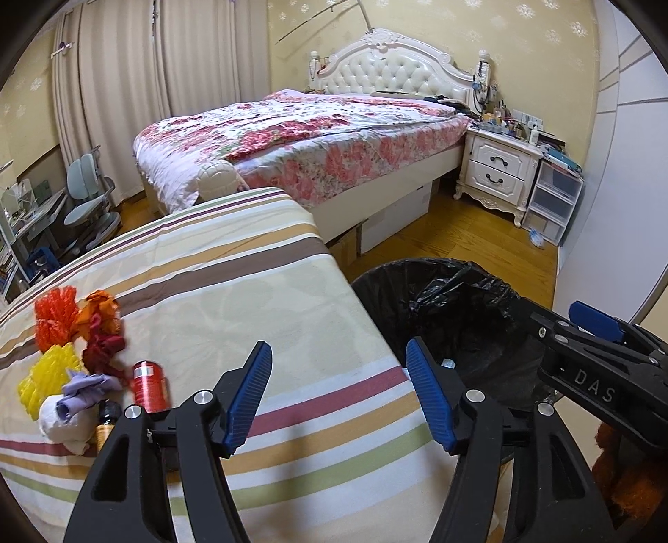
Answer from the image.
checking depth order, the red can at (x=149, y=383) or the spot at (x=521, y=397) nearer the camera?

red can at (x=149, y=383)

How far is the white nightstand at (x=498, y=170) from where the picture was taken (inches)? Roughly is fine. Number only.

53

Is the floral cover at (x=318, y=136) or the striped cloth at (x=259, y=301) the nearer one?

striped cloth

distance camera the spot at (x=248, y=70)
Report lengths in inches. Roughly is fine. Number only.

87

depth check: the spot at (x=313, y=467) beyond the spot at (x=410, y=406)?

No

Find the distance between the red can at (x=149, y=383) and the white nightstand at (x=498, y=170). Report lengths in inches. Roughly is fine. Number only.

73

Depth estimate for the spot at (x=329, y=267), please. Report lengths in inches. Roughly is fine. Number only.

9

